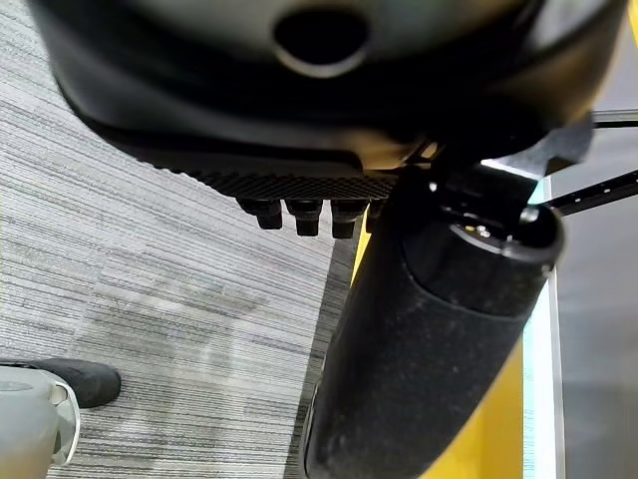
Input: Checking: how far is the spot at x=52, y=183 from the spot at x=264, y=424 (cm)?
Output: That's roughly 53.3 cm.
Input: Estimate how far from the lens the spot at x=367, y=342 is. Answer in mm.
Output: Depth: 67 mm.
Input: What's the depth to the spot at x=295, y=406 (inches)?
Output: Roughly 22.9 in from the viewpoint.
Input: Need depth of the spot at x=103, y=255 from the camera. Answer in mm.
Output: About 473 mm from the camera.
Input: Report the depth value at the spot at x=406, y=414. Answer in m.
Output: 0.071 m or so.
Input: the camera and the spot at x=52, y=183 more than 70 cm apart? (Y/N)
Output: N.
